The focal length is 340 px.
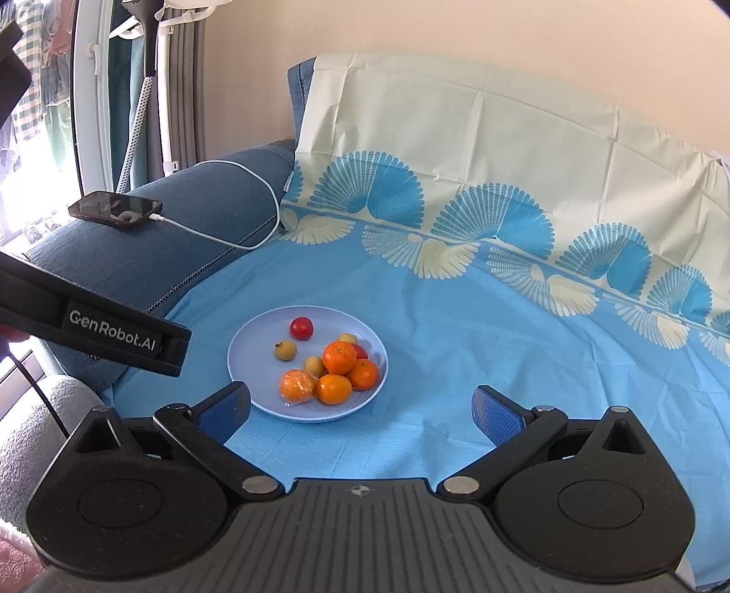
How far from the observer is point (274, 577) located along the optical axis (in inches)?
1.39

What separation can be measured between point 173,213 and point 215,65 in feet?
2.56

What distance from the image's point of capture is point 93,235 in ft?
1.11

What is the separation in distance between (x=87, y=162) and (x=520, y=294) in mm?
1319

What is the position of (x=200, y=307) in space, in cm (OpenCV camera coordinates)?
(-24.8, 0.2, 48.9)

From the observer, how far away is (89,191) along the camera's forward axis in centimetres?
84.9

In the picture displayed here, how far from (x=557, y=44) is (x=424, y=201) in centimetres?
53.7

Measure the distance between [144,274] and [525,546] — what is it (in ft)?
1.58

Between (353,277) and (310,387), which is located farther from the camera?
(353,277)

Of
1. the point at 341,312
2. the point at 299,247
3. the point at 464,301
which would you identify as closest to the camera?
the point at 341,312

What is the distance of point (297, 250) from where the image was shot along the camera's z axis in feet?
2.18

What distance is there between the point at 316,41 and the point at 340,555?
3.387ft

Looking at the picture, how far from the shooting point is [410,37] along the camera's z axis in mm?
644

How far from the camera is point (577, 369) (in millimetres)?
449

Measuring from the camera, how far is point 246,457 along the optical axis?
0.31 meters

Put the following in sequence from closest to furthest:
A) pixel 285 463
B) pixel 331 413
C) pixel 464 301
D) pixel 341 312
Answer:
pixel 285 463, pixel 331 413, pixel 341 312, pixel 464 301

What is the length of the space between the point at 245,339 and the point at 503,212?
571 mm

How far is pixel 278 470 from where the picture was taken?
301 millimetres

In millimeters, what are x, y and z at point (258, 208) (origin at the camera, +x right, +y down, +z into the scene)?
(-205, -195, 641)

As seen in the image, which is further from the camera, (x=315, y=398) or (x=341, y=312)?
(x=341, y=312)

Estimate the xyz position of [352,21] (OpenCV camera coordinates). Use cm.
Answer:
(-2.2, -74.5, 66.3)

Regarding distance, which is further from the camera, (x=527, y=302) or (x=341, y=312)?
(x=527, y=302)

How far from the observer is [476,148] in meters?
0.64
